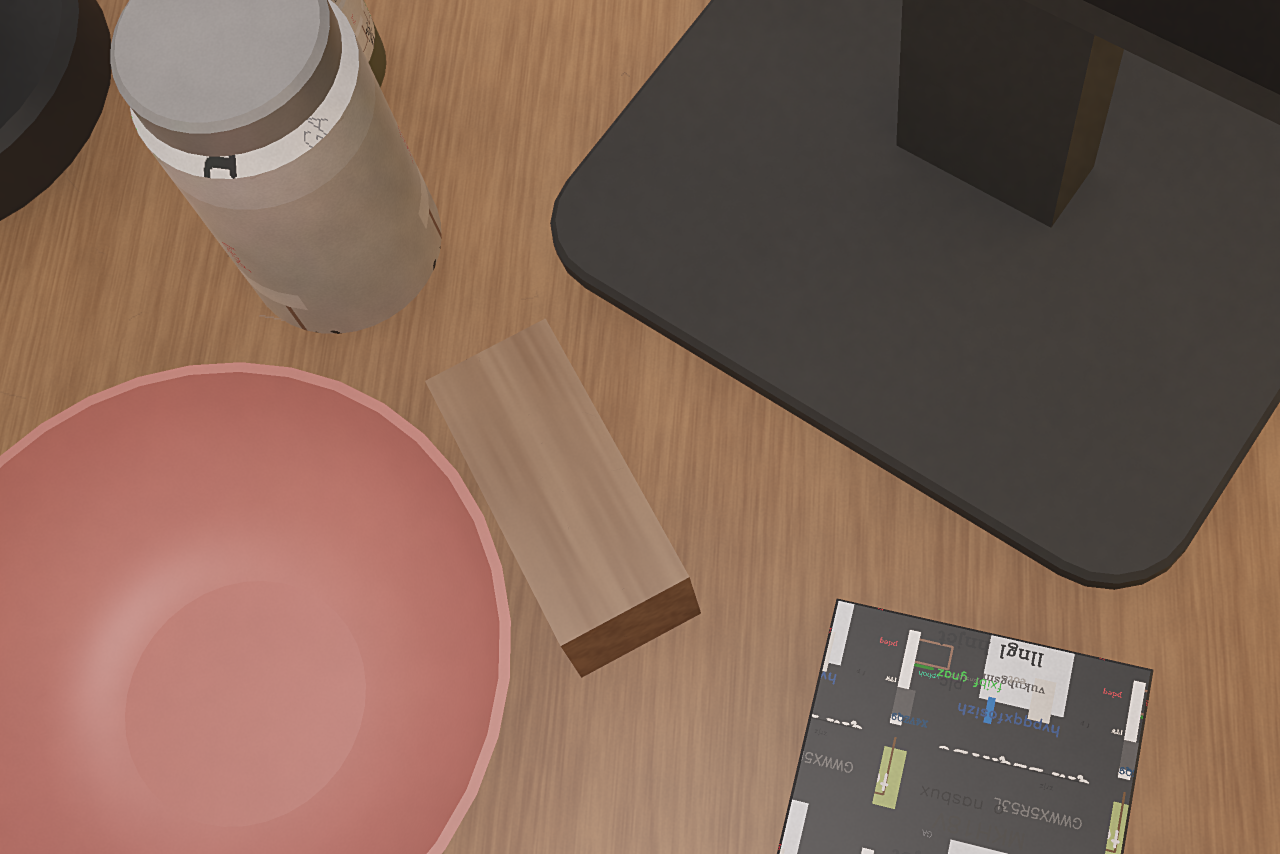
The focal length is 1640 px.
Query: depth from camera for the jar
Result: Roughly 0.429 metres.
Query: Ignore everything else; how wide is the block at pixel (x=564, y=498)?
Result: Around 0.039 metres, I'd say.
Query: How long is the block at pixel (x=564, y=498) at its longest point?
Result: It comes to about 0.096 metres.
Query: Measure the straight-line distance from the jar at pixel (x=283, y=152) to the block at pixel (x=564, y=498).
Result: Approximately 0.119 metres.
